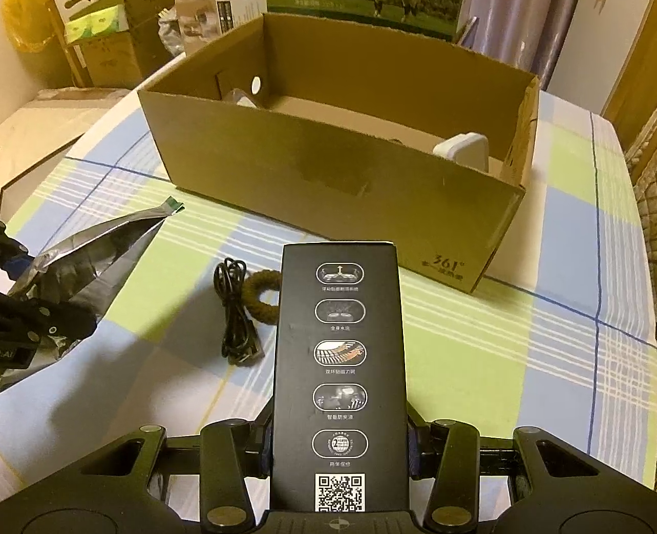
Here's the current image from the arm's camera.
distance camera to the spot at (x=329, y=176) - 29.5 cm
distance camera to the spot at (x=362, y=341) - 10.6 cm
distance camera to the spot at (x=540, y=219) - 38.9 cm
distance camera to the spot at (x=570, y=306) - 32.4 cm
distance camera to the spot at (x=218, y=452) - 7.3 cm
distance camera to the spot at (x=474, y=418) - 26.6 cm
